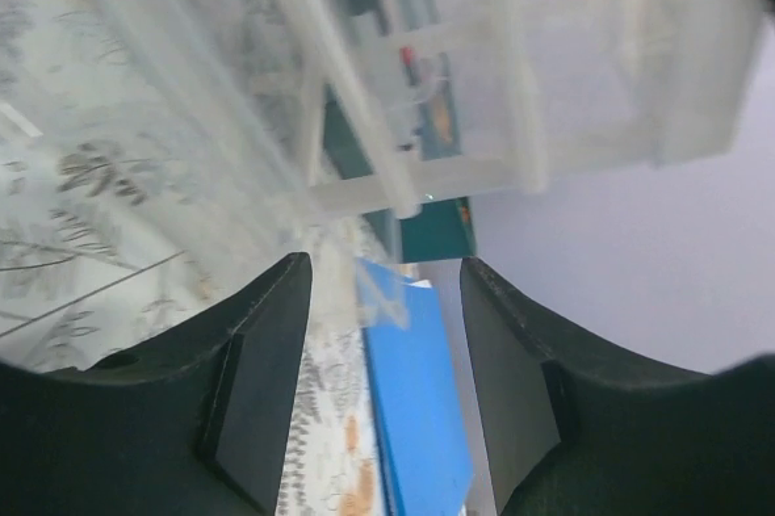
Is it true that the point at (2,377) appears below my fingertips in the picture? yes
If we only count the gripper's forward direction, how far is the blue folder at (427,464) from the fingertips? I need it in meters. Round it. 0.03
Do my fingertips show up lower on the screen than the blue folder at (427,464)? no
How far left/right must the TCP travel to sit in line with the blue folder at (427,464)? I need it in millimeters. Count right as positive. 35
